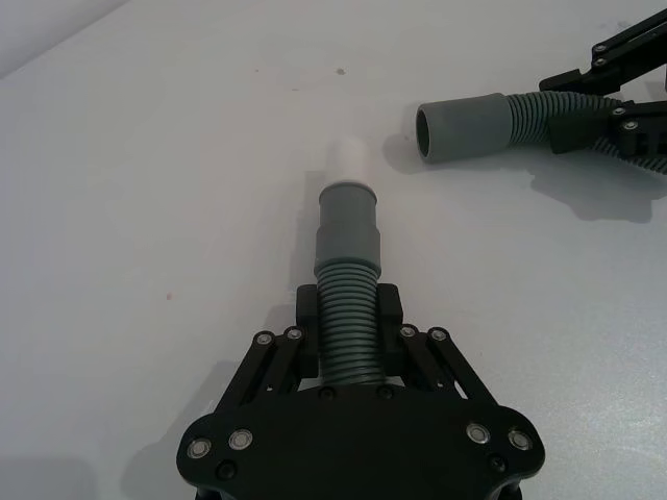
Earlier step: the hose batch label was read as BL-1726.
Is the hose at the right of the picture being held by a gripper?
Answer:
Yes, it is.
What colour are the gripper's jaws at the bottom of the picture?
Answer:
Black
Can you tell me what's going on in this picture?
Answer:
Two black grippers each hold a grey-green ribbed hose with a smooth grey end over a pale surface.
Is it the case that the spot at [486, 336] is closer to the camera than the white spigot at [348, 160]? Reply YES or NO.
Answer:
YES.
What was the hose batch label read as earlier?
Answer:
BL-1726
